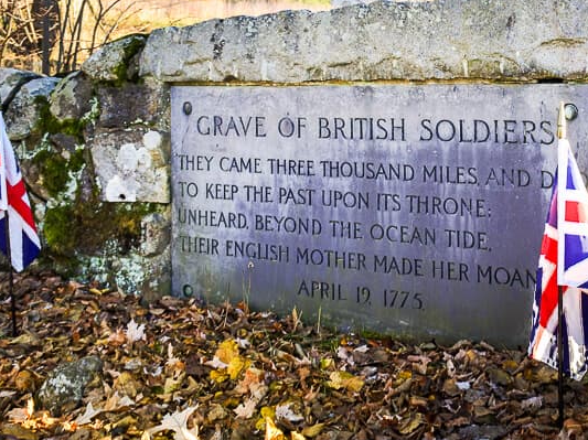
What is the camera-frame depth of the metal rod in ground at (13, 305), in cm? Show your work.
Opposite edges: (10, 266), (15, 335)
True size across the view ≈ 33.7 cm
Apparent size = √((15 - 10)² + (335 - 266)²) = 69 px
Focal length ≈ 720 px
Depth = focal length · true size / apparent size = 720 · 33.7 / 69 = 351.7 cm
